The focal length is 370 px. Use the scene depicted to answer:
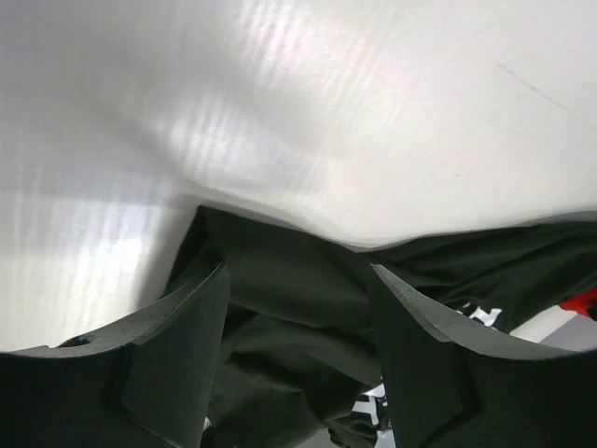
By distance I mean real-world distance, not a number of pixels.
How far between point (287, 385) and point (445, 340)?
8.85 inches

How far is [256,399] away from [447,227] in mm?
193

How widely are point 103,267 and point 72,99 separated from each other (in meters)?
0.077

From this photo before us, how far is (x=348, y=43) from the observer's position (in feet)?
0.419

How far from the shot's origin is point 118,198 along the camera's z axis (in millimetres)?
138

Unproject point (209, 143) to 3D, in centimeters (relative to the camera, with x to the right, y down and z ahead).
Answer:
(-3.1, -3.4, 13.6)

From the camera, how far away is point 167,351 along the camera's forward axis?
0.280 feet

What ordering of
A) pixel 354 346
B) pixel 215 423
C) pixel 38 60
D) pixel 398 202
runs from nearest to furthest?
1. pixel 38 60
2. pixel 398 202
3. pixel 354 346
4. pixel 215 423

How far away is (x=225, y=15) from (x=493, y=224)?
0.248 metres

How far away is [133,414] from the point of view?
6.9cm

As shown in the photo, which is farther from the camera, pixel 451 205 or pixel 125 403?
pixel 451 205

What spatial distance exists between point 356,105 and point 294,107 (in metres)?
0.028

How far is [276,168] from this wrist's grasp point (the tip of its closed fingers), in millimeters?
46

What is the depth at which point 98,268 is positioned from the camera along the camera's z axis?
0.523 ft

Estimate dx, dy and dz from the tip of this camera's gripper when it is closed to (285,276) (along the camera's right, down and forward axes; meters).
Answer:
(-0.003, 0.005, 0.042)

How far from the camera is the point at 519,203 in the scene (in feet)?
0.880

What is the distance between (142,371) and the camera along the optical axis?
0.072 meters

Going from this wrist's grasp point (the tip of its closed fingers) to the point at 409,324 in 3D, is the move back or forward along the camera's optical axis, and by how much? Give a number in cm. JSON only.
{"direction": "back", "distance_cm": 5.6}

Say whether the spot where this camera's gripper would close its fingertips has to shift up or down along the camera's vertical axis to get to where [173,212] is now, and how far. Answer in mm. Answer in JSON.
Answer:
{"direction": "up", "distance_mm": 26}

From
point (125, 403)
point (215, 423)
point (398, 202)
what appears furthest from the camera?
point (215, 423)

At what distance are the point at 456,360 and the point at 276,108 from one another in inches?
4.15

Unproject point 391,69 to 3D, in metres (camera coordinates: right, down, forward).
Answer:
(0.038, -0.065, 0.142)

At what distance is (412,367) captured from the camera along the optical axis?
9.1cm

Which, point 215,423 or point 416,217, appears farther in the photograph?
point 215,423

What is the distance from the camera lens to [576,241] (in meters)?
0.326

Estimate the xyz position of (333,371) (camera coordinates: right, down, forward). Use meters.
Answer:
(0.031, 0.108, 0.292)

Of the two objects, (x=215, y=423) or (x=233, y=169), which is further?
(x=215, y=423)
